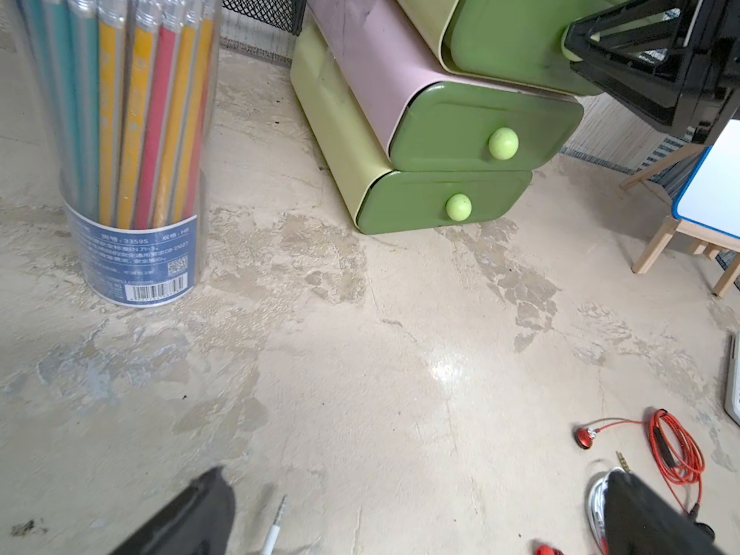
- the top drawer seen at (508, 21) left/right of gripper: right
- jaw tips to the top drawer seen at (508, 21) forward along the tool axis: 0.218m
